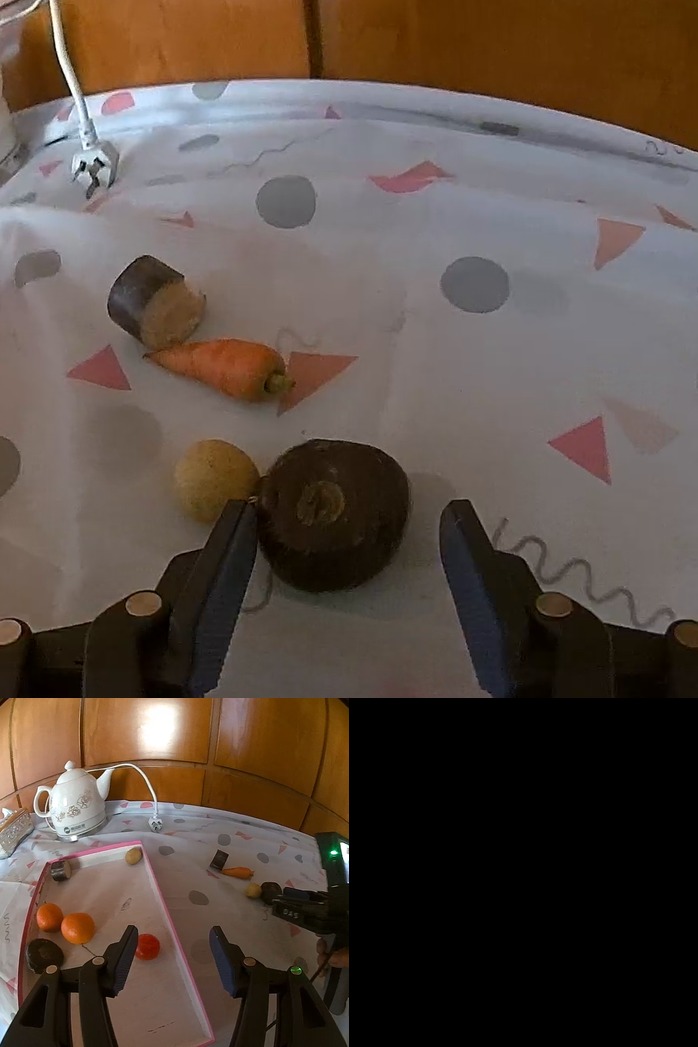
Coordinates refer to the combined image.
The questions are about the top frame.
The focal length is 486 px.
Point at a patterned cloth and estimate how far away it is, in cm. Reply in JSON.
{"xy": [634, 383], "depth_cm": 17.0}
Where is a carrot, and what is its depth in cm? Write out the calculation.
Position in the image: (225, 368)
Opposite edges: (216, 391), (224, 338)
Apparent span = √((224 - 216)² + (391 - 338)²) = 54 px
Physical span ≈ 1.8 cm
Distance = focal length × physical span / apparent span = 486 × 1.8 / 54 = 16.2 cm
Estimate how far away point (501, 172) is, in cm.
26.2
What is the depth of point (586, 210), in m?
0.200
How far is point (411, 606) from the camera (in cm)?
12.4
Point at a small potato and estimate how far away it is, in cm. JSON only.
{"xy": [215, 480], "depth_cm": 13.0}
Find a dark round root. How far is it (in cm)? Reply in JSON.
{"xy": [333, 514], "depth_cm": 11.9}
